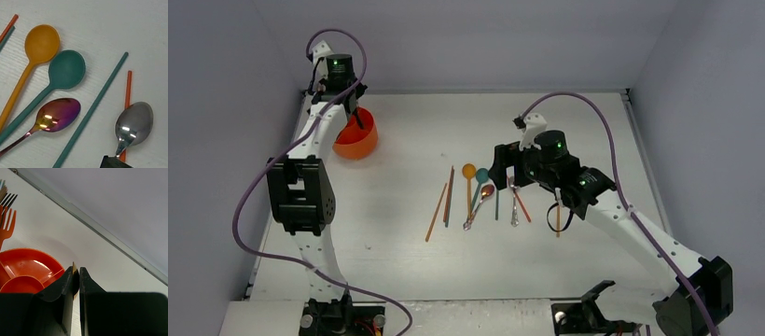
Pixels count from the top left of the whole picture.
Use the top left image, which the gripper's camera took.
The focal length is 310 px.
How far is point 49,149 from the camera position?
0.34 metres

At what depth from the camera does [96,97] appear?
1.156 feet

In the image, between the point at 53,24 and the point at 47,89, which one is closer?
the point at 47,89

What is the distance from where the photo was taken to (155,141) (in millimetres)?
339

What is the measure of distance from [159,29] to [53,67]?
0.12 metres

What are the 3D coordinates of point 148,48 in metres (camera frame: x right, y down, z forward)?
(0.068, -0.038, 0.365)

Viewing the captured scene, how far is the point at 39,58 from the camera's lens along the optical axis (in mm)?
356

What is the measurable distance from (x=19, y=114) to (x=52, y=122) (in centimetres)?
4.0

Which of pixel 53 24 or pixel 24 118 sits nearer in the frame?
pixel 24 118

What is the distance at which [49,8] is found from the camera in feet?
1.25

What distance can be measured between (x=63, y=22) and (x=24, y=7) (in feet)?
0.18

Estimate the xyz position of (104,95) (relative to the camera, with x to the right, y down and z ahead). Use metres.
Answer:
(0.021, 0.013, 0.353)

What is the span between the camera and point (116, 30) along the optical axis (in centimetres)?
37.2

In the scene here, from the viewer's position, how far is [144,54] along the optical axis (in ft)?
1.19

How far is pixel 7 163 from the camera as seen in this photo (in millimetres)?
334

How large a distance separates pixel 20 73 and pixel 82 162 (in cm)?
12.6
